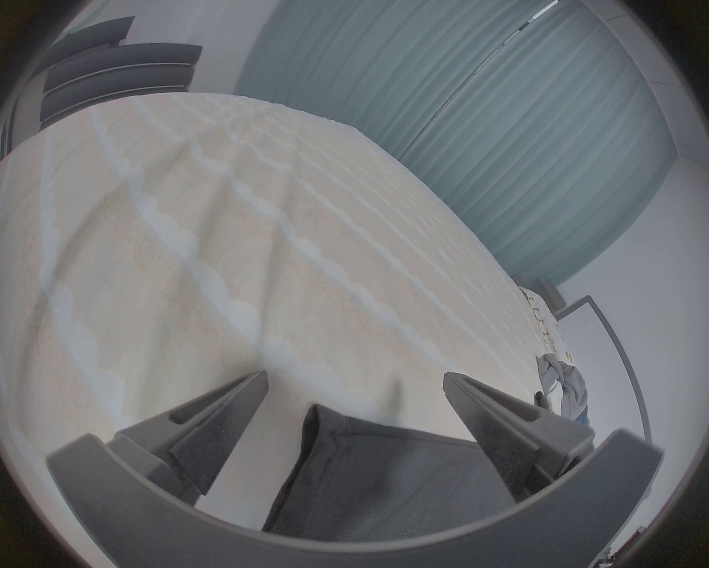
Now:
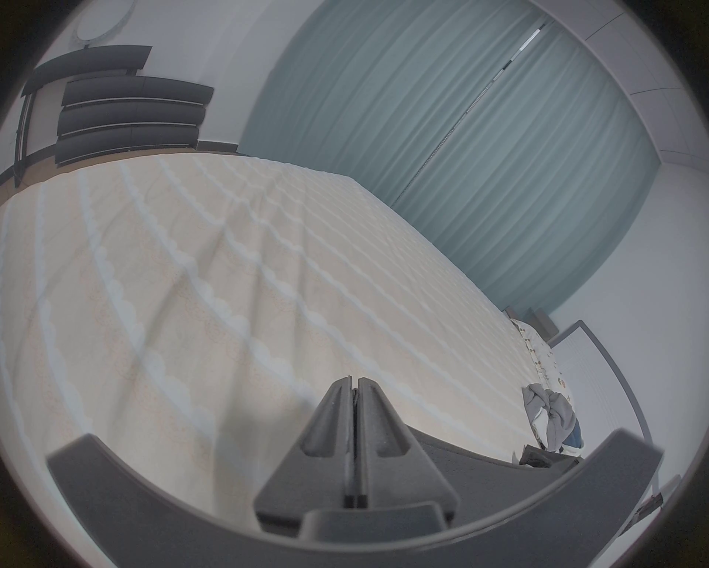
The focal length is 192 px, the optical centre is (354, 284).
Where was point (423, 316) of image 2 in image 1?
[443, 265]
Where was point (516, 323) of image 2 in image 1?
[525, 291]
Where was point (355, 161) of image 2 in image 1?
[358, 112]
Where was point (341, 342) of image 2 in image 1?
[344, 281]
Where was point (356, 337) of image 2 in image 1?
[365, 276]
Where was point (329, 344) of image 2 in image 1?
[326, 281]
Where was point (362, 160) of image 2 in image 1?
[366, 111]
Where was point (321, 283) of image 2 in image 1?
[316, 207]
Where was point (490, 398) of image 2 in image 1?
[514, 366]
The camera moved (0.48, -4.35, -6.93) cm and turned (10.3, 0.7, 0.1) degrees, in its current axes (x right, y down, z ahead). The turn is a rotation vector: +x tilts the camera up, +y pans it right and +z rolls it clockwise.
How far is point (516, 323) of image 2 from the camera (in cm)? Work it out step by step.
Same point in image 1: (525, 291)
Lens distortion: too large to triangulate
Depth ≈ 113.9 cm
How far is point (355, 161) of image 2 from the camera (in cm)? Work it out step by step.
Same point in image 1: (358, 112)
Lens distortion: too large to triangulate
Depth ≈ 138.1 cm
